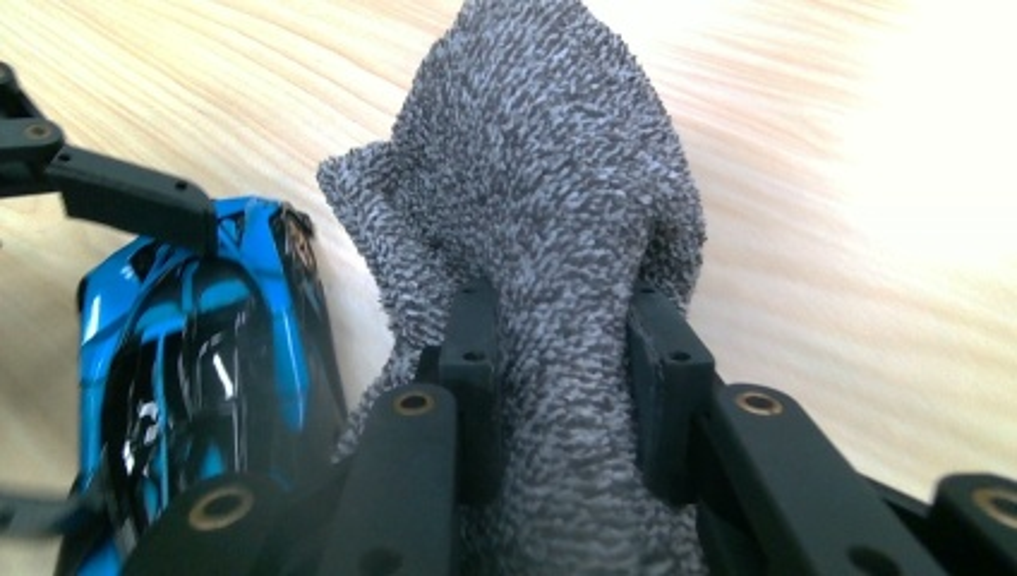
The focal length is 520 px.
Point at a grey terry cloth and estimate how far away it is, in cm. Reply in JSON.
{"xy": [524, 188], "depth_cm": 8.0}
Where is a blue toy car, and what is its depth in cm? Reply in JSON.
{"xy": [214, 390], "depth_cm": 12.6}
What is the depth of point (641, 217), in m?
0.079
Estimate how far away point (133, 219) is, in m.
0.145
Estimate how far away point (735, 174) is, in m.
0.179
